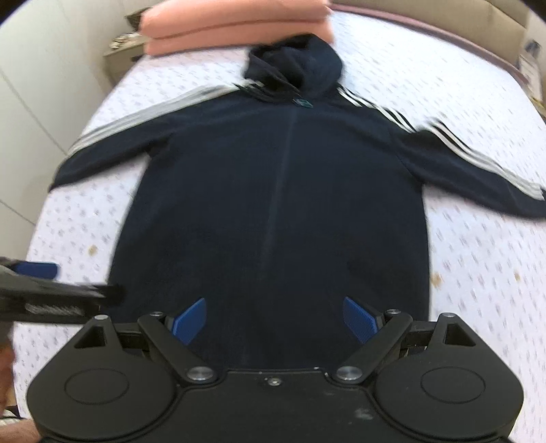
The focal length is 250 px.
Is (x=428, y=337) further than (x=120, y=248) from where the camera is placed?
No

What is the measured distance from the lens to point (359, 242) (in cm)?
31.2

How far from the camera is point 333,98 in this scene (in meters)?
0.44

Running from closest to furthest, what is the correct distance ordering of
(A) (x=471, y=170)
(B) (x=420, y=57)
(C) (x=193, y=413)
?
(C) (x=193, y=413)
(A) (x=471, y=170)
(B) (x=420, y=57)

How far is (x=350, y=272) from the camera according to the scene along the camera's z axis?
297 mm

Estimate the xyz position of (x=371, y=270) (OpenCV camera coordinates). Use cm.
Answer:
(11.4, 3.9, 29.5)

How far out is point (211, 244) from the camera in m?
0.32

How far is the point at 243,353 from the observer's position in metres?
0.26

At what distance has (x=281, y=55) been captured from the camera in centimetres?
44.4

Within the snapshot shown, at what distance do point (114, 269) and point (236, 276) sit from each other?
179 mm

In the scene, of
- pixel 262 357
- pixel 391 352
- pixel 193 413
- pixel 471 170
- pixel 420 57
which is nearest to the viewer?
pixel 193 413

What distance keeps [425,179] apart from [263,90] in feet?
1.15

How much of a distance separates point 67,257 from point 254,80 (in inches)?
19.64

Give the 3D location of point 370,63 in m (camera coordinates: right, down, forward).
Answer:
(0.242, -0.461, 0.518)

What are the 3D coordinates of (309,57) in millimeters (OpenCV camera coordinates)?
(71, -419, 474)

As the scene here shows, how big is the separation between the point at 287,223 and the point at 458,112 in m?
0.53

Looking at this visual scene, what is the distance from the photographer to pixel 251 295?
0.29 m

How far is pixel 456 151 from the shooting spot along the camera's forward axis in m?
0.38

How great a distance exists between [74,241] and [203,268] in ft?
0.79

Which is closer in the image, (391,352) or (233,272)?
(391,352)

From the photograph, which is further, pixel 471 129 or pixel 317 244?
pixel 471 129

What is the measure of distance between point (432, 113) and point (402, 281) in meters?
0.41

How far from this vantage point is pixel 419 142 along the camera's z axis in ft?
1.22
